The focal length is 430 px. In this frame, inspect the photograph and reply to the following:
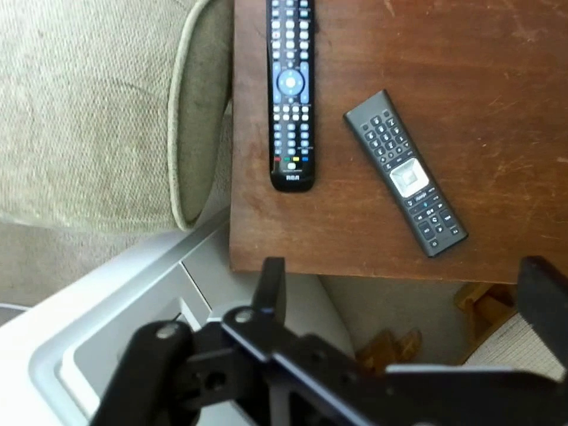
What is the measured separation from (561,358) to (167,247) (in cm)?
41.4

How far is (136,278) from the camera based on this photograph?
0.402m

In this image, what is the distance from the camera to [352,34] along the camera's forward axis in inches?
17.94

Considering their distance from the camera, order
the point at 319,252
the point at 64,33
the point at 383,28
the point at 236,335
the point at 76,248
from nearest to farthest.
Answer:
the point at 236,335 → the point at 64,33 → the point at 383,28 → the point at 319,252 → the point at 76,248

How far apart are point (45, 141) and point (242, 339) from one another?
1.114 ft

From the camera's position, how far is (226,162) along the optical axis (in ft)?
1.743

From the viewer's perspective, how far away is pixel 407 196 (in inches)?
17.90

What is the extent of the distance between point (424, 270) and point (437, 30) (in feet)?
0.867

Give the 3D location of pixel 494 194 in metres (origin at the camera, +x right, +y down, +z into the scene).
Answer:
(0.239, -0.021, 0.472)

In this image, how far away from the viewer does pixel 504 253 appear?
48.0cm

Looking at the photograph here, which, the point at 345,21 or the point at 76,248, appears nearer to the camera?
the point at 345,21

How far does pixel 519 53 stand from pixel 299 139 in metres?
0.255

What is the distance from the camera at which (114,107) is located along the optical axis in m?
0.368

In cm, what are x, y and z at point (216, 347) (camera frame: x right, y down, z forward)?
(-1.7, 3.5, 11.3)

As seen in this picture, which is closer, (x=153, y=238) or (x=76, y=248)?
(x=153, y=238)

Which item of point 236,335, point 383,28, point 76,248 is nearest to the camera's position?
point 236,335

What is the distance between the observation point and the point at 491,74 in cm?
45.3

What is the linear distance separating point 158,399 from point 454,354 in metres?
1.188

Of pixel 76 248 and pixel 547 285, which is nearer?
pixel 547 285

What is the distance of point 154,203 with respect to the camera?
40.0 cm

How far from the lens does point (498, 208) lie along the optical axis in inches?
18.68

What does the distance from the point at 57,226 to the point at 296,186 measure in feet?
0.767

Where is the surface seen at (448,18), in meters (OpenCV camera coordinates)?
(0.173, -0.206, 0.446)
